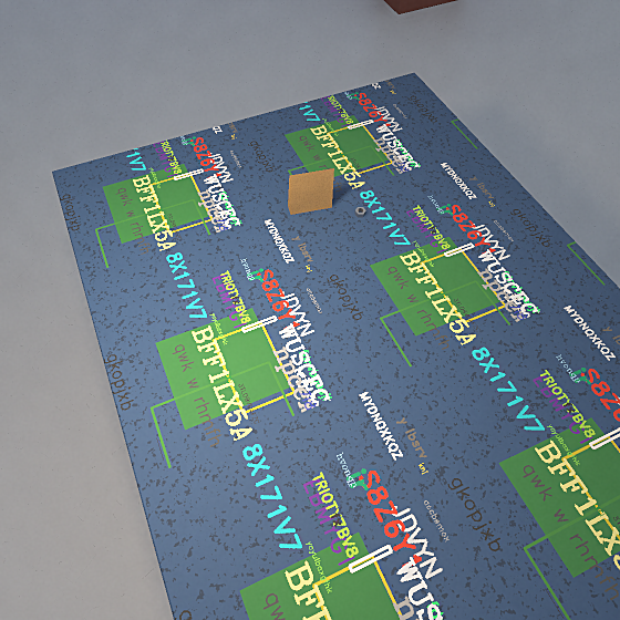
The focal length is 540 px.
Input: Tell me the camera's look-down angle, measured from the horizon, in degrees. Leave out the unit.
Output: 56
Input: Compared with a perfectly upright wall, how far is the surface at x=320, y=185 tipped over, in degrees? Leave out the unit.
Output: 0
